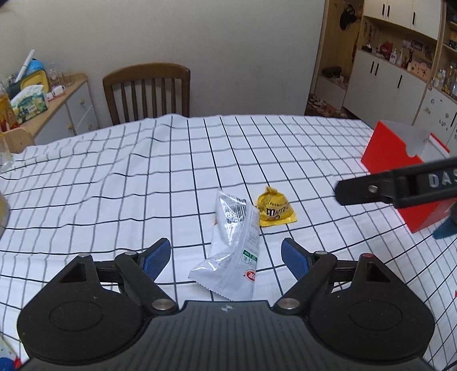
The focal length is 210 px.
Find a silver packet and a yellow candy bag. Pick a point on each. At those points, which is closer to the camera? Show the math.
Silver packet: pixel (234, 251), depth ≈ 20.7 cm
Yellow candy bag: pixel (276, 210), depth ≈ 26.3 cm
Compare the depths: 20.7 < 26.3
Closer to the camera: silver packet
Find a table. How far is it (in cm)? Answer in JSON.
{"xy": [114, 177], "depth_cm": 31.7}
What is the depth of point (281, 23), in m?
0.845
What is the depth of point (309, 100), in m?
2.548
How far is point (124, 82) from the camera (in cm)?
84.7
